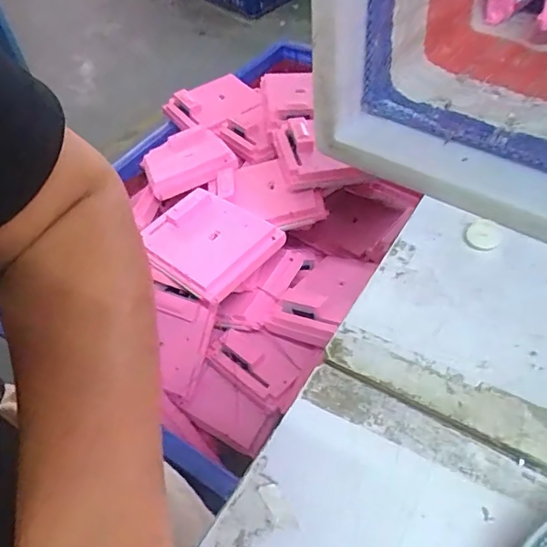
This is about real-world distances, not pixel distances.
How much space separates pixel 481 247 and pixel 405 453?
159 millimetres

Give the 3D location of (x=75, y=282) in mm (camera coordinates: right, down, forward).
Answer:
(-99, 4, 264)

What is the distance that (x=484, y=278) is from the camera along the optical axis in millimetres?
354

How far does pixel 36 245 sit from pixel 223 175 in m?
0.516

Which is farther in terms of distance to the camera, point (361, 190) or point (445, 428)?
point (361, 190)

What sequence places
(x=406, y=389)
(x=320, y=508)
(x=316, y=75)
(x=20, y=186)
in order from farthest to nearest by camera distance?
(x=316, y=75) > (x=406, y=389) > (x=320, y=508) > (x=20, y=186)

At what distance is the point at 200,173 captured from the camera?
798mm

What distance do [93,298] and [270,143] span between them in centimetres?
59.0

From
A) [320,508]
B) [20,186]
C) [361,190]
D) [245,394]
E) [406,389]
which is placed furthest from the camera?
[361,190]

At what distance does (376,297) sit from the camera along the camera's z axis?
0.354m

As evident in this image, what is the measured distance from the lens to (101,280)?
0.898ft

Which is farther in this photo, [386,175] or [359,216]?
[359,216]

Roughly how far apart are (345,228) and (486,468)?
21.34 inches

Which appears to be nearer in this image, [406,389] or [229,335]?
[406,389]

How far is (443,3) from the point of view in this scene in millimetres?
474

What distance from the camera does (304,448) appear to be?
297mm

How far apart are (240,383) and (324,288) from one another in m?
0.163

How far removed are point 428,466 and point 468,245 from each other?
0.523 feet

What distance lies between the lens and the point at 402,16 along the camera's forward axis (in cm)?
44.3

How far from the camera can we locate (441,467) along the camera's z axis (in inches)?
11.22

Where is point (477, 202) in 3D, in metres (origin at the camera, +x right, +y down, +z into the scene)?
(0.150, -0.052, 0.391)

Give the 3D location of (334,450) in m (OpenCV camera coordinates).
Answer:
(0.034, 0.099, 0.295)

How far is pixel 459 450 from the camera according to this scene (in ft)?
0.946
